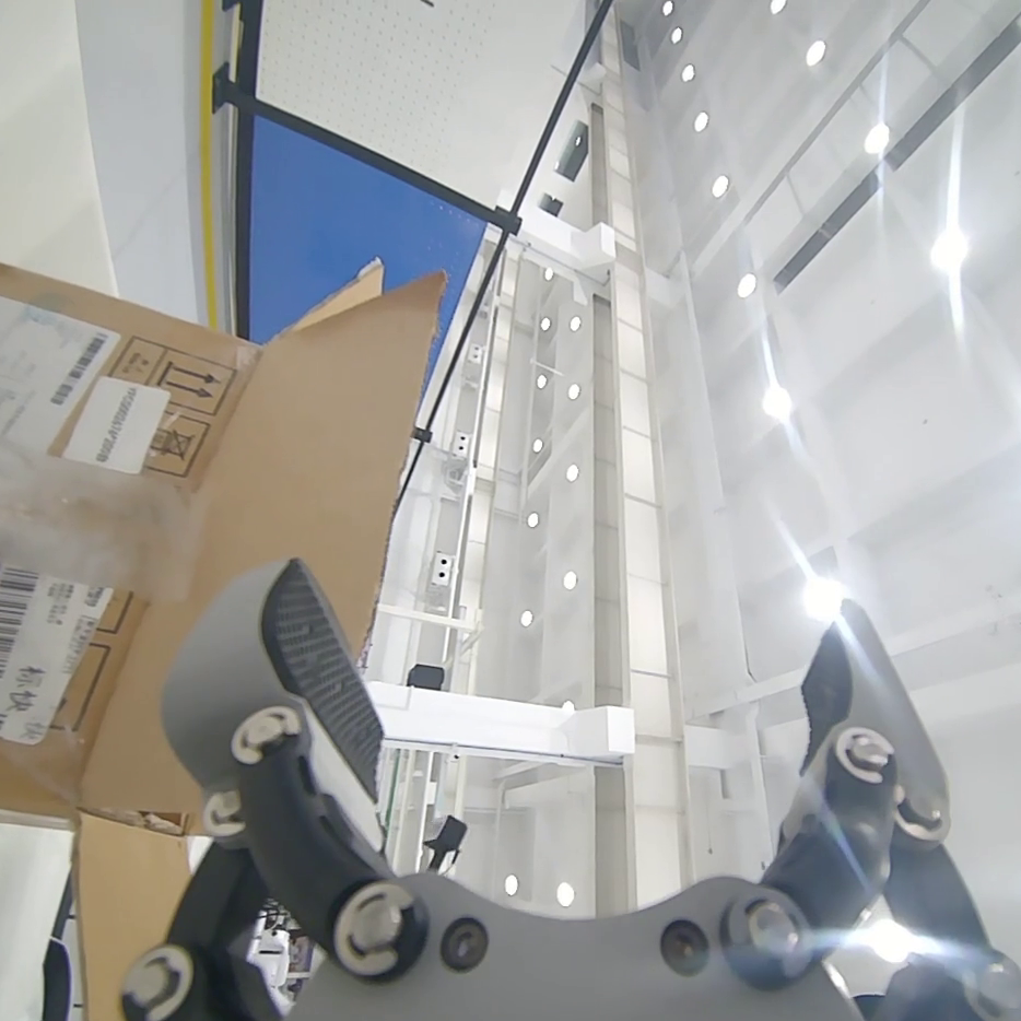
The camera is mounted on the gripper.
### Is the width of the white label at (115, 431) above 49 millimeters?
No

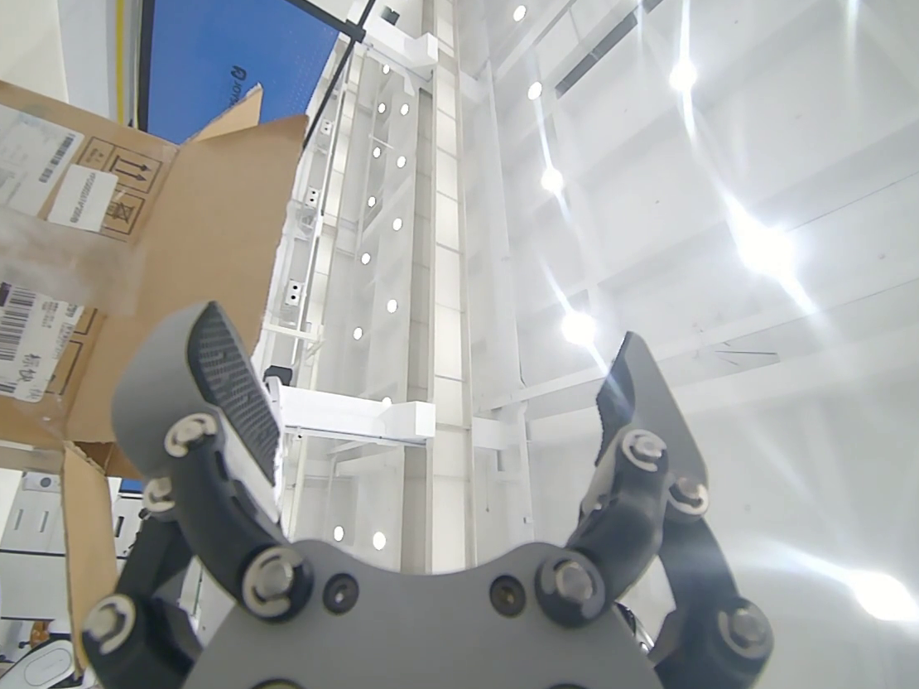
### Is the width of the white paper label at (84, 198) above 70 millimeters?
No

